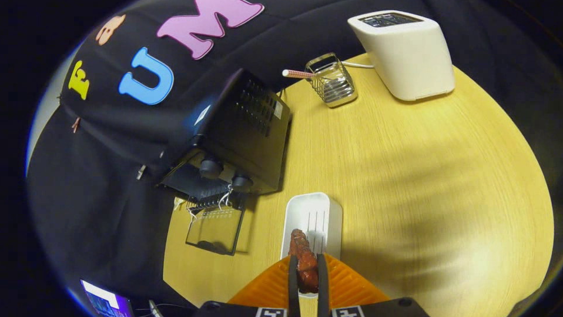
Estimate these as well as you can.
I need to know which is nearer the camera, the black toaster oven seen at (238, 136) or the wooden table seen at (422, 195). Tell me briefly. That's the wooden table.
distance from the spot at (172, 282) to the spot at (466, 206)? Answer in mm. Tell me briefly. Looks like 978 millimetres.
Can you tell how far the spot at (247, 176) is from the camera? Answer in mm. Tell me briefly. The camera is 316 millimetres from the spot at (247, 176).
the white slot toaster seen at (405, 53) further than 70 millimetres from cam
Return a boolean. True
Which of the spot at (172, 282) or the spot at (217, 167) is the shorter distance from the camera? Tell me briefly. It's the spot at (217, 167).
